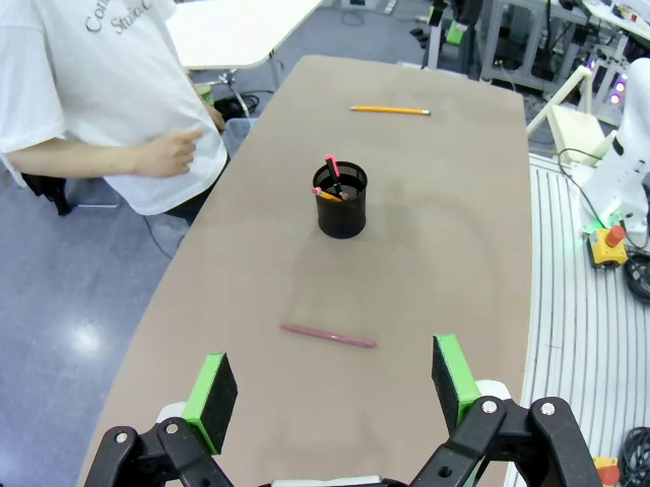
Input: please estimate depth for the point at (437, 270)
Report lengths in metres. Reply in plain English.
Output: In this image, the depth of the point at (437, 270) is roughly 0.574 metres.
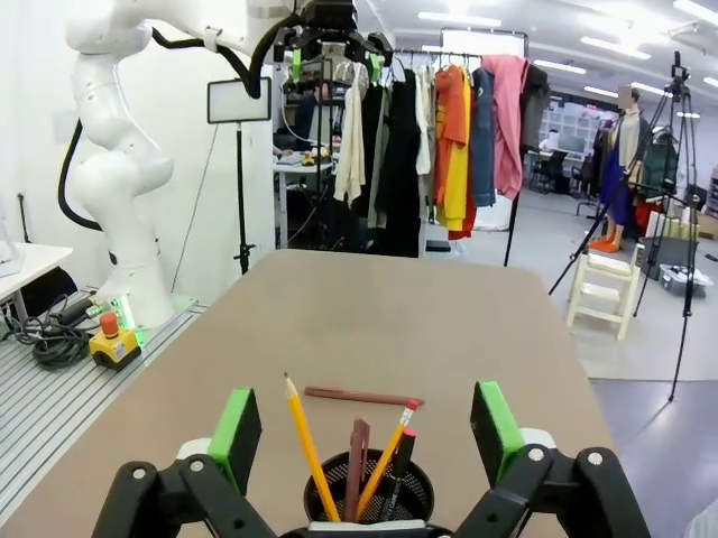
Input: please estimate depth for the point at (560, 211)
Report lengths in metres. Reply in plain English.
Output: In this image, the depth of the point at (560, 211) is roughly 5.262 metres.
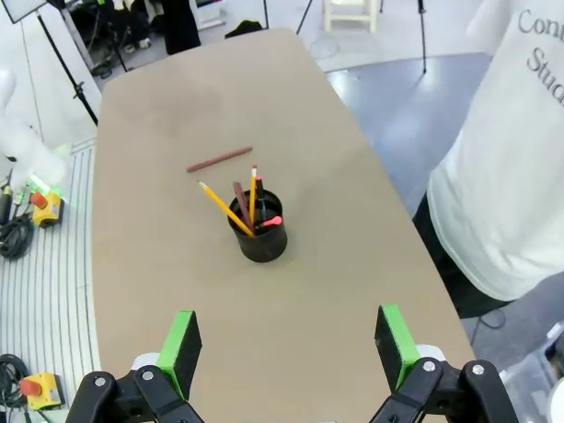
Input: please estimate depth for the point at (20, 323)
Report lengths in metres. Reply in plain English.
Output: In this image, the depth of the point at (20, 323) is roughly 0.657 metres.
